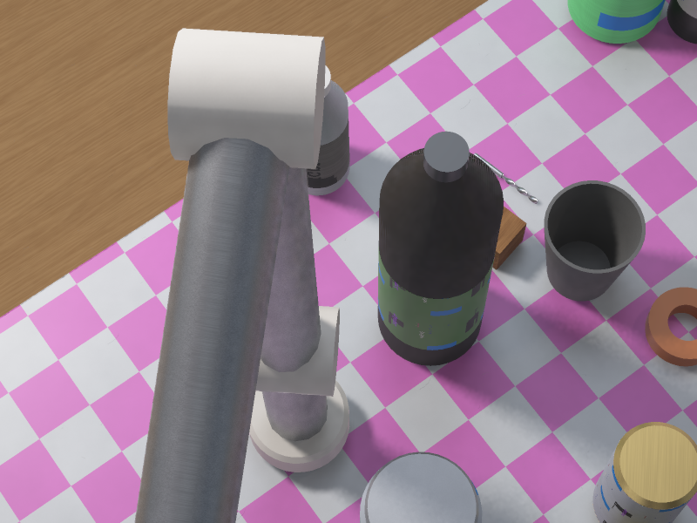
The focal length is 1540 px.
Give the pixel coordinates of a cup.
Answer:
[591,238]

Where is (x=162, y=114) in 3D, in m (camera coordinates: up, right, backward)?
(0.213, -0.270, -2.236)

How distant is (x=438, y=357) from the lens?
1268 mm

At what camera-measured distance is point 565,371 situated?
128.2 centimetres

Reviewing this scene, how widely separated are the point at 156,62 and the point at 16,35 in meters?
0.215

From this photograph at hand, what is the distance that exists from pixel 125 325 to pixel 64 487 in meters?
0.146

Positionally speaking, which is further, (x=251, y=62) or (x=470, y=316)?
(x=470, y=316)

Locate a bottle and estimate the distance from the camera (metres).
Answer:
[436, 249], 1.066 metres

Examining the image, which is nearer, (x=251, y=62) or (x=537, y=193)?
(x=251, y=62)

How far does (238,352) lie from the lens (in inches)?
28.65

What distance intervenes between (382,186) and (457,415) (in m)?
0.262

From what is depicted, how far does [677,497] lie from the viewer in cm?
111.7

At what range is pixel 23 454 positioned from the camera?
1.261m

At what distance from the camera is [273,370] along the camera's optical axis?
106.6 cm

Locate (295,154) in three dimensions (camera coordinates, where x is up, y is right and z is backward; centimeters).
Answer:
(5.0, -2.5, -72.8)

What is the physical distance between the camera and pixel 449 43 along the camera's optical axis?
1.404 meters

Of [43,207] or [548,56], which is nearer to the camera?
[548,56]

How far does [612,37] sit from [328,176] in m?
0.294

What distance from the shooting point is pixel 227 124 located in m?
0.718
